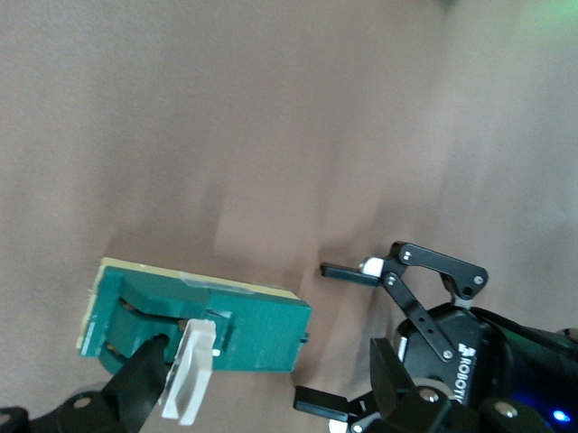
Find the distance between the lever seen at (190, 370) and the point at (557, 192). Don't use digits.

forty-three centimetres

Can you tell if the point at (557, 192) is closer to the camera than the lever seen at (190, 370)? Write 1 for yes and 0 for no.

0

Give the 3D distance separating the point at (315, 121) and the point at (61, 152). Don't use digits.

fourteen centimetres

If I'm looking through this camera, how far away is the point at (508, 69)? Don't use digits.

thirty-one centimetres

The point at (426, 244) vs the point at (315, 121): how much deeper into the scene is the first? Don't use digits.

seven centimetres

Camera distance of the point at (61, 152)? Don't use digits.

seventeen centimetres

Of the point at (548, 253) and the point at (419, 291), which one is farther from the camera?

the point at (548, 253)

